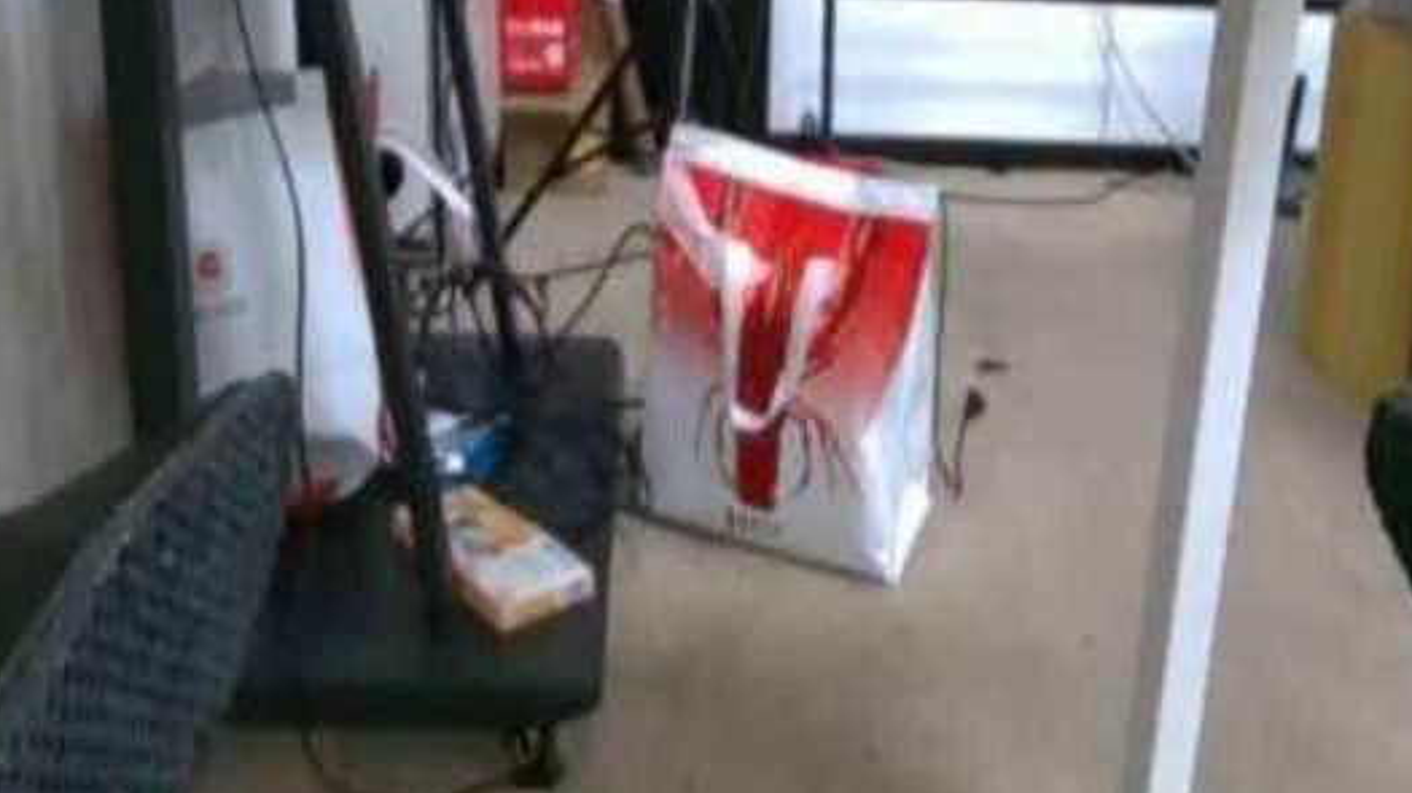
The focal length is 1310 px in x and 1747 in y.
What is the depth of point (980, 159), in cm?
291.8
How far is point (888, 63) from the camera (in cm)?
286.5
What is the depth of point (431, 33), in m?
1.762
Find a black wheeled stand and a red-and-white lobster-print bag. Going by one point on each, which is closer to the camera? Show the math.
Black wheeled stand: pixel (426, 624), depth ≈ 104.8 cm
Red-and-white lobster-print bag: pixel (794, 342), depth ≈ 128.2 cm
Compare the depths: 104.8 < 128.2
Answer: black wheeled stand
